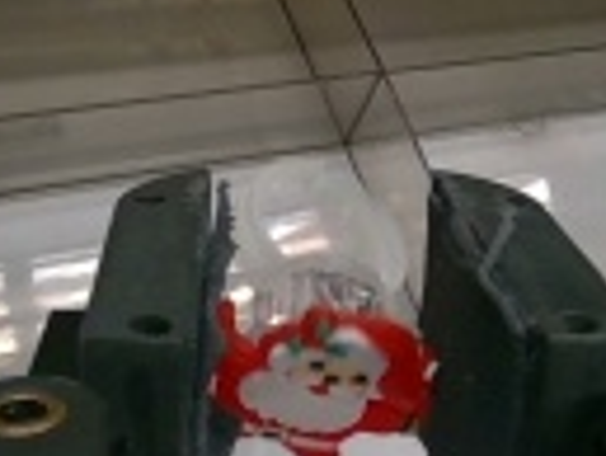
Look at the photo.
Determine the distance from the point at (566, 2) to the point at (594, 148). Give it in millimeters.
About 33 mm.
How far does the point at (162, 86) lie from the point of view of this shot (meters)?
About 0.165 m.
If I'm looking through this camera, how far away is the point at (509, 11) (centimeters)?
About 19.5 cm.
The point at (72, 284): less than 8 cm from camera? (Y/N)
N.
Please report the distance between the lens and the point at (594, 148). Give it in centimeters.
About 18.4 cm.
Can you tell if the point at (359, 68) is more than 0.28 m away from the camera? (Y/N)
N.
